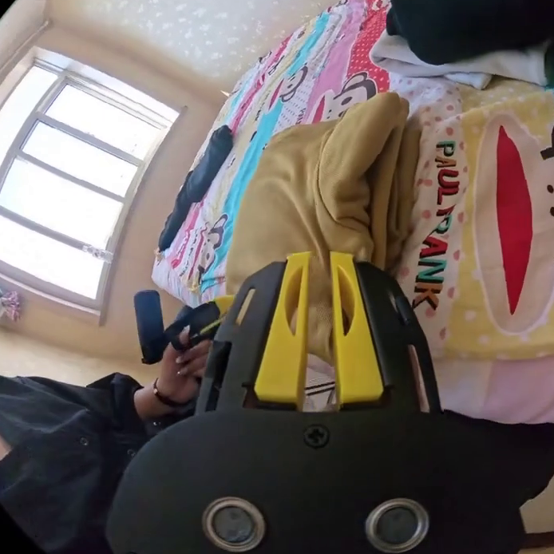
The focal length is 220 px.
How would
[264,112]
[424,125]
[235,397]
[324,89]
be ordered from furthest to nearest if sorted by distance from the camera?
[264,112] > [324,89] > [424,125] > [235,397]

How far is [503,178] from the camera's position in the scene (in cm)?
12.3

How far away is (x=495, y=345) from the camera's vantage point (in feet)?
0.39

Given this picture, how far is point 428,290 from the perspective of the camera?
0.17m

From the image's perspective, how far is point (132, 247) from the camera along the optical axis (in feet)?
5.68

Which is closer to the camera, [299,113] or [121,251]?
[299,113]

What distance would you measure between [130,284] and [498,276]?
2.17 m

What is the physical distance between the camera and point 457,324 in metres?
0.15

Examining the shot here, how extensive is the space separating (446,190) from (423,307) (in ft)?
0.40

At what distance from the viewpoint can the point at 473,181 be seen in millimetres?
147

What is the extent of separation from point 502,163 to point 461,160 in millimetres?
45

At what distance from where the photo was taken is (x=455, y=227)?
0.16m

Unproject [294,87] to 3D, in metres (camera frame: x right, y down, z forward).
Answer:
(0.033, -0.616, 0.570)

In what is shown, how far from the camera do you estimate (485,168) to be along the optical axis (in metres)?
0.14

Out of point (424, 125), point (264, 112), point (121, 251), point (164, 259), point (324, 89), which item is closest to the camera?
point (424, 125)

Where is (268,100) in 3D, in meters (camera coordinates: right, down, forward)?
(-0.060, -0.676, 0.704)

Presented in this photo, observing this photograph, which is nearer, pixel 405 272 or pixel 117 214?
pixel 405 272

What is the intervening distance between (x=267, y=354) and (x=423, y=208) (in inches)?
8.27

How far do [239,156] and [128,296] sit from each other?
1635mm

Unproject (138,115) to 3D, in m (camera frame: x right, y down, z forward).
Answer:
(-1.481, -1.559, 1.685)

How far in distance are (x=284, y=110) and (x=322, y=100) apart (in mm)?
188

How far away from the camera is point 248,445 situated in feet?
0.15

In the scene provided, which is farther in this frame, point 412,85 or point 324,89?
point 324,89
